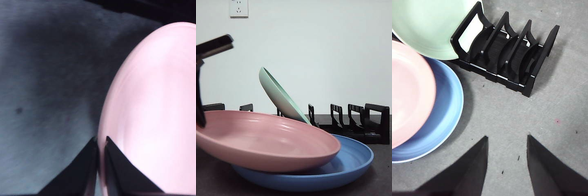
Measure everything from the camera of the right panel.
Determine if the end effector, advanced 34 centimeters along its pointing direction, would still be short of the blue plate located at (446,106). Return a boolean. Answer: false
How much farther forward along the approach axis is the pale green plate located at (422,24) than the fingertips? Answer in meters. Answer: approximately 0.263 meters
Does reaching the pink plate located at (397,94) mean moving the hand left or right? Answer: left
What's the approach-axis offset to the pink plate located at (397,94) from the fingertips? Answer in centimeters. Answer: approximately 22.8 centimeters
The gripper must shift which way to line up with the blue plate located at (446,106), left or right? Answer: left
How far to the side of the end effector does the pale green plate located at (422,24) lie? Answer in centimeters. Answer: left 15.6 centimeters
